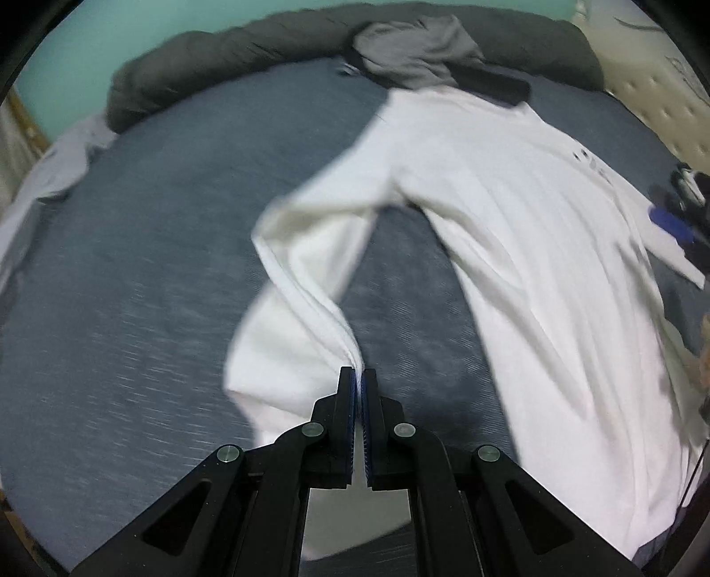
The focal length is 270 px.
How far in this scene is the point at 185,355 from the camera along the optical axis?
0.560 feet

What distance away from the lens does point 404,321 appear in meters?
0.175

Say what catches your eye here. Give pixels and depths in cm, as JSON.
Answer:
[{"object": "sleeve", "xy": [306, 284], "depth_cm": 18.4}, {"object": "bed", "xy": [133, 275], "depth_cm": 20.8}]

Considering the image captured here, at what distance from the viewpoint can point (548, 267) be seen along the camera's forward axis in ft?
0.622

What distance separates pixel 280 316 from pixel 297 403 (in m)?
0.059

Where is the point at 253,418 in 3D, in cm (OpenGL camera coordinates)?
(-6.4, -7.2, -15.0)

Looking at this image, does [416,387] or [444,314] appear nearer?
[416,387]

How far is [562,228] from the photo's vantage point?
0.691 ft

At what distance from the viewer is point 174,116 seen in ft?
1.435

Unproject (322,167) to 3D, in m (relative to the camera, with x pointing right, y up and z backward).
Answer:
(-0.036, 0.140, -0.260)

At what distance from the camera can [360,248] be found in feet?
0.667

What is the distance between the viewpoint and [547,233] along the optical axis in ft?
0.680

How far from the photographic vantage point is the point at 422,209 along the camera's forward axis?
21.7cm

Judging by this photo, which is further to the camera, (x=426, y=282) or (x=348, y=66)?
(x=348, y=66)

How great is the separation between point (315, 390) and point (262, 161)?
26.5 cm

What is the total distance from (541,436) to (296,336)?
0.581ft

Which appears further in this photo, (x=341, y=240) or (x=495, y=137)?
(x=495, y=137)

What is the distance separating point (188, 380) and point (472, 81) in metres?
0.686
